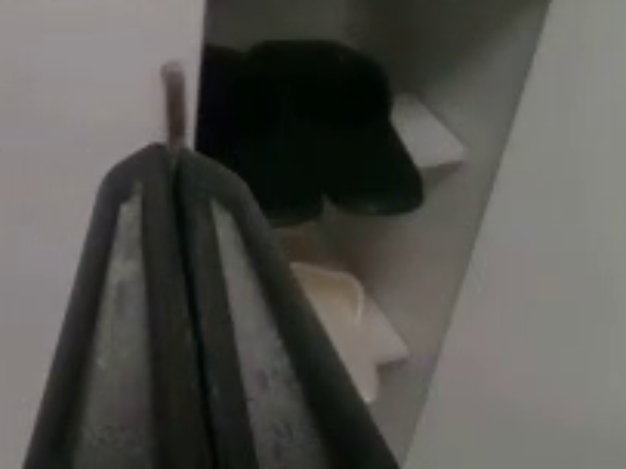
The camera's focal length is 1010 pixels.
| pixel (x=291, y=109) or pixel (x=171, y=91) nearer camera | pixel (x=171, y=91) |
| pixel (x=374, y=75) depth (from camera) | 87 cm |
| pixel (x=291, y=109) ↔ pixel (x=171, y=91) distance | 26 cm |
| pixel (x=13, y=307) or pixel (x=424, y=418) in front | pixel (x=13, y=307) |
